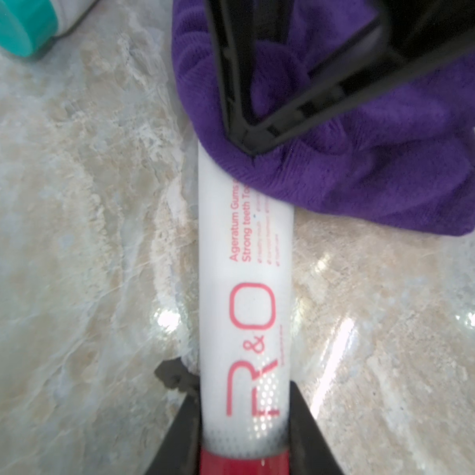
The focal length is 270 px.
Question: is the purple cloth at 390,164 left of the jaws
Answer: No.

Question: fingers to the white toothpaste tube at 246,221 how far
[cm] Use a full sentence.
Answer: The white toothpaste tube at 246,221 lies roughly 5.6 cm from the fingertips.

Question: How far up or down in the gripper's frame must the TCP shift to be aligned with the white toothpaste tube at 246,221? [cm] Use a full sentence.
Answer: In the end effector's frame, the vertical correction needed to align with the white toothpaste tube at 246,221 is 5.1 cm up.

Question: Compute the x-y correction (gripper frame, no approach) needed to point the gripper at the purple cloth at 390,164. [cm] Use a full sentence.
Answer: In the gripper frame, pointing the fingers straight at the purple cloth at 390,164 calls for a shift of 6.2 cm right and 6.3 cm up.

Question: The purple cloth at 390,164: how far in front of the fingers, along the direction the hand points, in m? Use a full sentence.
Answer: Counting only the direction the gripper points, the purple cloth at 390,164 is ahead of the jaw tips by 0.054 m.

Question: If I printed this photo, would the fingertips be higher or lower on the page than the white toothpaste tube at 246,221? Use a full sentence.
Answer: In the photo, the fingertips appear lower than the white toothpaste tube at 246,221.

